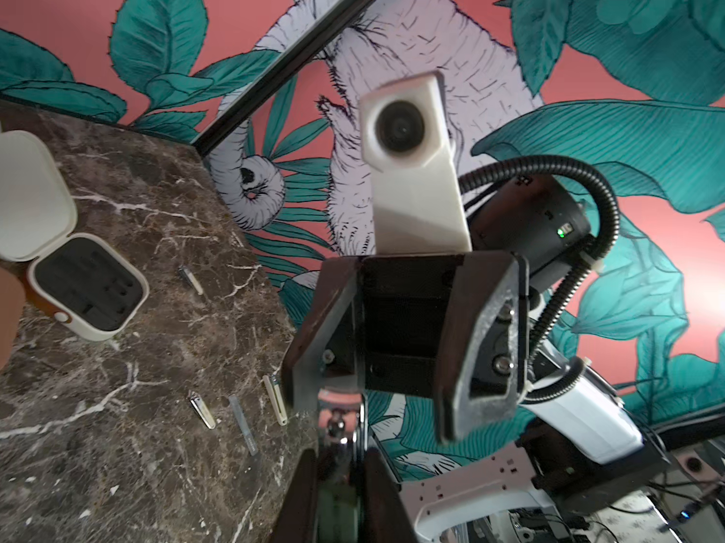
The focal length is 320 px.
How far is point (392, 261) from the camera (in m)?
0.162
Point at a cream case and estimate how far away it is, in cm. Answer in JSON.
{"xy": [2, 177], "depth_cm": 31.0}
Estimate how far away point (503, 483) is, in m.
0.410
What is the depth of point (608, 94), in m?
0.574
